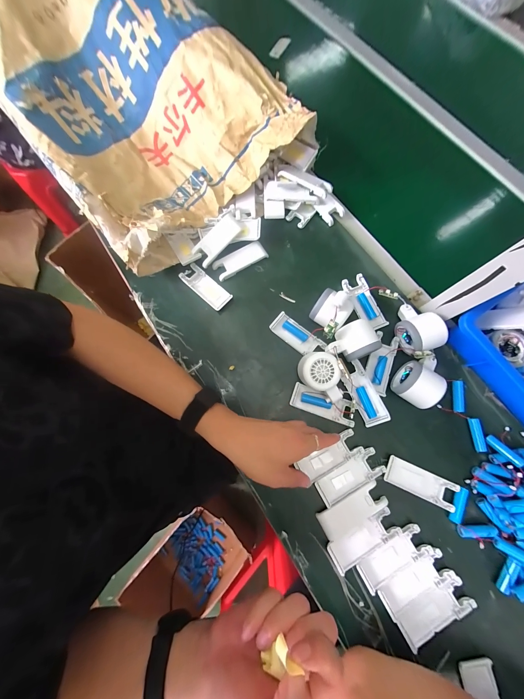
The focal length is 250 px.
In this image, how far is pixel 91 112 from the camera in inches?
18.77

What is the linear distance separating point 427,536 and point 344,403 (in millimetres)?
216

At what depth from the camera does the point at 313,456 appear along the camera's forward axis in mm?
385

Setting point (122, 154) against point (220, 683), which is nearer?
point (220, 683)

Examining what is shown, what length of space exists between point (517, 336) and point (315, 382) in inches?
12.35

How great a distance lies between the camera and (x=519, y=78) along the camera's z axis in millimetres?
609

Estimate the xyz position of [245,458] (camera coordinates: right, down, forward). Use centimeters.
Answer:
(-1.8, 12.4, 28.2)

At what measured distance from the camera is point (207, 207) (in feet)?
1.63

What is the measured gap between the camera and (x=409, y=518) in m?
0.36

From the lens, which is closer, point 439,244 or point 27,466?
point 27,466

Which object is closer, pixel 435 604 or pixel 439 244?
pixel 435 604

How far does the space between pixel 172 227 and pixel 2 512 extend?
429 mm

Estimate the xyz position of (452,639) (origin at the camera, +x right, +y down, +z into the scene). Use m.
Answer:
(0.255, 0.388, 0.330)

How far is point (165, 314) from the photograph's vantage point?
456 mm

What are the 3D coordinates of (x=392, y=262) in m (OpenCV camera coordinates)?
(0.250, -0.167, 0.473)

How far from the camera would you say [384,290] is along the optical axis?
1.384ft

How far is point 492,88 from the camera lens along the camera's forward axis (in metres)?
0.65

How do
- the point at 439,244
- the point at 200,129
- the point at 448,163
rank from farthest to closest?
the point at 439,244 → the point at 448,163 → the point at 200,129

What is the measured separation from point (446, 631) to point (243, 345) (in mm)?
484

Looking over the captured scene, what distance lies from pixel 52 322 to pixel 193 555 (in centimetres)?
117.7

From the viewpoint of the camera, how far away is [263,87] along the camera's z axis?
41.5 cm

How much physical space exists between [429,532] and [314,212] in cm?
57.1

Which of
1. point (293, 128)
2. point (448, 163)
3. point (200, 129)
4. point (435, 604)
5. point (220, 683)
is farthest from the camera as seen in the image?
point (448, 163)
